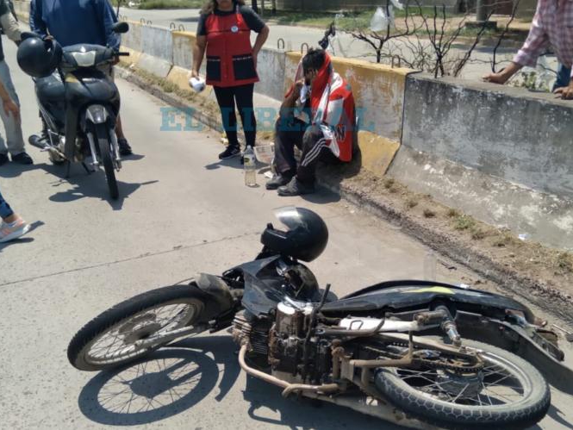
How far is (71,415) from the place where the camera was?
277 centimetres

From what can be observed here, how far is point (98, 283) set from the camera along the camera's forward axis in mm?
3984

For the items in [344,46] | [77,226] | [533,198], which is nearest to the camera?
[533,198]

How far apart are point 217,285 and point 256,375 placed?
529mm

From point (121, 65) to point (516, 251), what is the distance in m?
10.7

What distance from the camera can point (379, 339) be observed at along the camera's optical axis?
2495 millimetres

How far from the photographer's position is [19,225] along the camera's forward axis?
473cm

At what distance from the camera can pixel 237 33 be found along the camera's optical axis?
250 inches

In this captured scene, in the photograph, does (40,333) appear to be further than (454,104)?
No

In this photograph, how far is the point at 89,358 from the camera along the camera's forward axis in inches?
114

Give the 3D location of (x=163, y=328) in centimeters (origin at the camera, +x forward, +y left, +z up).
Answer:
(311, 64, -60)

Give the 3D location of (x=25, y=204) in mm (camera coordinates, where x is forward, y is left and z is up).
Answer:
(5493, 2395, 95)

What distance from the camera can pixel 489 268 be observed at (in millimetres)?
3904

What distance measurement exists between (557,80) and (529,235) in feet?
4.06

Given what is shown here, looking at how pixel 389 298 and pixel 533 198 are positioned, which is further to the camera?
pixel 533 198

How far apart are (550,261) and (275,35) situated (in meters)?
17.2

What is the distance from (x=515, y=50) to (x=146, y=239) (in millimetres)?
12676

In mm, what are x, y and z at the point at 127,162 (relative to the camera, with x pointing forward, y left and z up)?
(6757, 1810, 598)

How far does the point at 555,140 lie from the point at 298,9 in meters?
28.1

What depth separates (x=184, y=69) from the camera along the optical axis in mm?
10218

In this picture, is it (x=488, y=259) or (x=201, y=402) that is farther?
(x=488, y=259)

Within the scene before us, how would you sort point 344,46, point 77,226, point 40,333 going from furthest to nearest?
point 344,46 > point 77,226 > point 40,333

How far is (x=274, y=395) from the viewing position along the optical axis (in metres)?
2.89
